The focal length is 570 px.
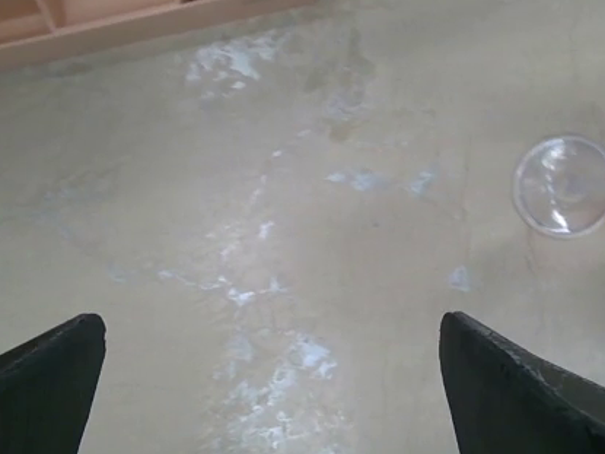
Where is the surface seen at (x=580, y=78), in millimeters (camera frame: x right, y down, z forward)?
(183, -98, 371)

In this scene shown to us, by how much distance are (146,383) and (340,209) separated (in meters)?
0.181

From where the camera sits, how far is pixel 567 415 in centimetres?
8.1

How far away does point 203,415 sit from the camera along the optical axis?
1.287ft

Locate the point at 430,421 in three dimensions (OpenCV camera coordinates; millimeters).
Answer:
(87, 132, 384)

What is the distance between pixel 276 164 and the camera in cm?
38.4

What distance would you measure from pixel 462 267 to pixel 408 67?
0.138 meters

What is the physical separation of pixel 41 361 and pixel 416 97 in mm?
315

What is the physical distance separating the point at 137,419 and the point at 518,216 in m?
0.296

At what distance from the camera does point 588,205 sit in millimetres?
374

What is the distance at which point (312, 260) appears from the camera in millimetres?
385

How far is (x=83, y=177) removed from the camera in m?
0.391

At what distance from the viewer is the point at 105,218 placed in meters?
0.391

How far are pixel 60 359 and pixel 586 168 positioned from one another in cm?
35.4

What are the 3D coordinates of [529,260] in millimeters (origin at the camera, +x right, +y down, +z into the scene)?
(152, 22, 377)

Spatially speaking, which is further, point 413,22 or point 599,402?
point 413,22

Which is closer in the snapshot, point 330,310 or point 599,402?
point 599,402

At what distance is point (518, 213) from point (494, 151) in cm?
4.4

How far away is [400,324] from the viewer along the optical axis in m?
0.383

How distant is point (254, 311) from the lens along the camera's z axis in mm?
388

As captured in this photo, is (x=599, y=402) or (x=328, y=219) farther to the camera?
(x=328, y=219)
